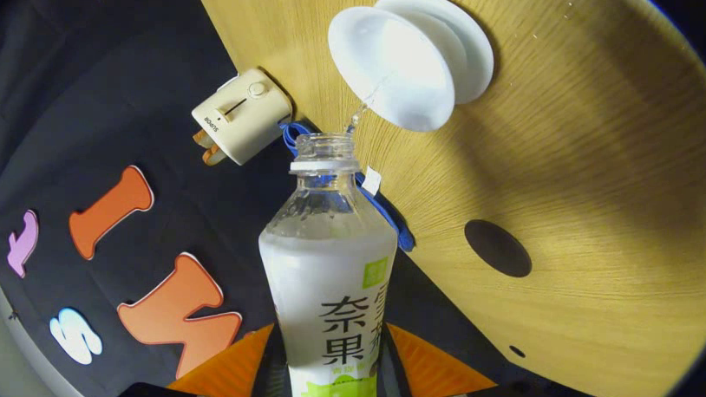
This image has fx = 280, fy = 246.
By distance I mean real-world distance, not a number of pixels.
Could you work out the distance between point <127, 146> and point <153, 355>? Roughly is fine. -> ~0.63 m.
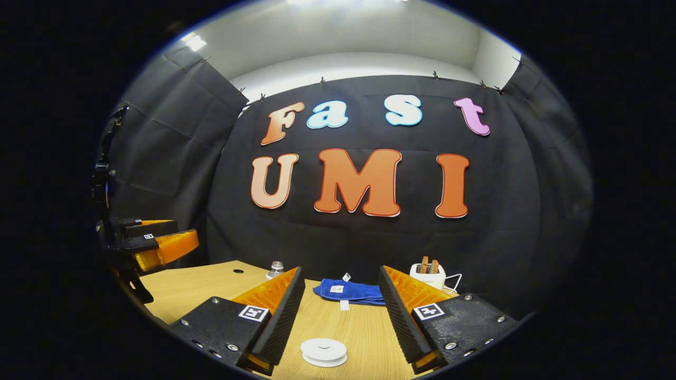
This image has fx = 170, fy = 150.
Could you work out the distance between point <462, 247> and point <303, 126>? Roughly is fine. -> ~1.05 m.
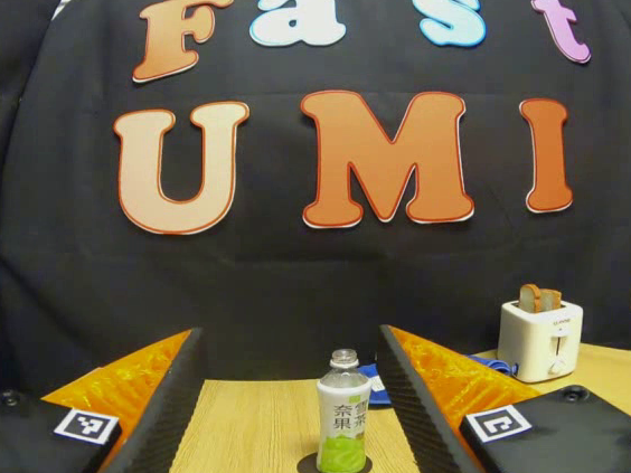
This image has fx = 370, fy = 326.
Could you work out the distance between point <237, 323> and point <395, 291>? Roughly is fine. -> ~0.33 m.
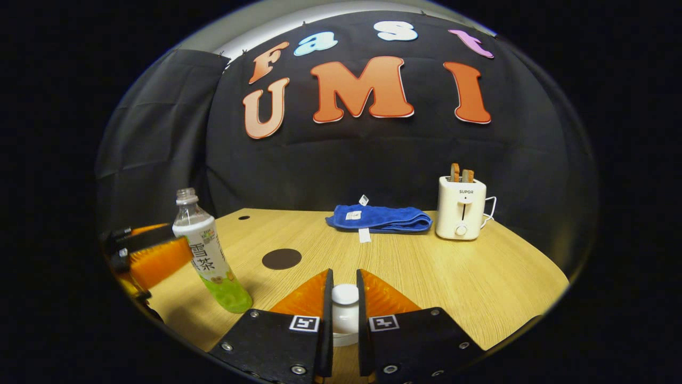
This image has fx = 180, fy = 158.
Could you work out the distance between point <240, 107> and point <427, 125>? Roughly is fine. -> ~0.91 m.
